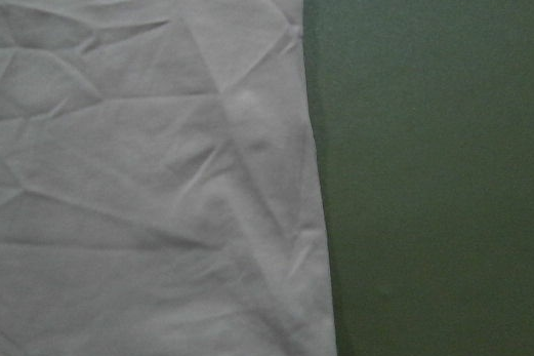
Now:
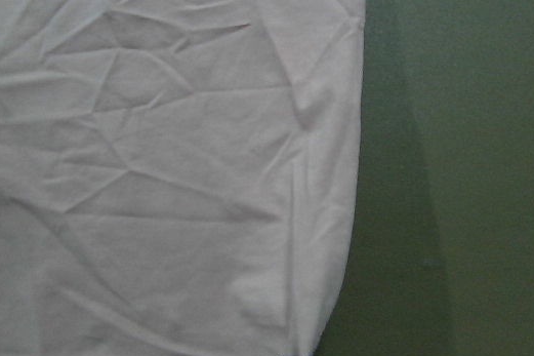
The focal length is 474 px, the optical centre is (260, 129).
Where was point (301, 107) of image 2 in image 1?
[229, 118]
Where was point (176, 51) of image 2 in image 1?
[84, 52]
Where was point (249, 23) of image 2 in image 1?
[169, 19]
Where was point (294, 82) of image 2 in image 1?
[221, 89]
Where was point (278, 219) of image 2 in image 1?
[199, 245]
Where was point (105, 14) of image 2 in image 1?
[0, 8]
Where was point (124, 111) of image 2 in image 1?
[21, 120]
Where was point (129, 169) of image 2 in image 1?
[25, 189]
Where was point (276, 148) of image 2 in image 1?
[198, 163]
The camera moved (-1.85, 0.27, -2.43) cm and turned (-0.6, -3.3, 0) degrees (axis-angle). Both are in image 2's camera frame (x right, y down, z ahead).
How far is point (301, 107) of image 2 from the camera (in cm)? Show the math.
In image 1: (229, 118)
Lens distortion: small
Corrected for the turn = (229, 118) rotated by (0.6, 3.3, 0) degrees = (256, 113)
Parallax in x = 256 − 301 = -45 px
Pixels from centre = 256 − 260 = -4 px
Depth = (focal length × move right − pixels from centre × move ahead) ÷ parallax = (474 × (-1.85) − (-4) × (-2.43)) ÷ (-45) = (-876.9 − 9.72) ÷ (-45) = -886.62 ÷ (-45) = 19.7 cm
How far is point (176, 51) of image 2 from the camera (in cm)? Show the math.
In image 1: (84, 52)
Lens distortion: small
Corrected for the turn = (84, 52) rotated by (0.6, 3.3, 0) degrees = (114, 48)
Parallax in x = 114 − 176 = -62 px
Pixels from centre = 114 − 260 = -146 px
Depth = (focal length × move right − pixels from centre × move ahead) ÷ parallax = (474 × (-1.85) − (-146) × (-2.43)) ÷ (-62) = (-876.9 − 354.78) ÷ (-62) = -1231.68 ÷ (-62) = 19.9 cm
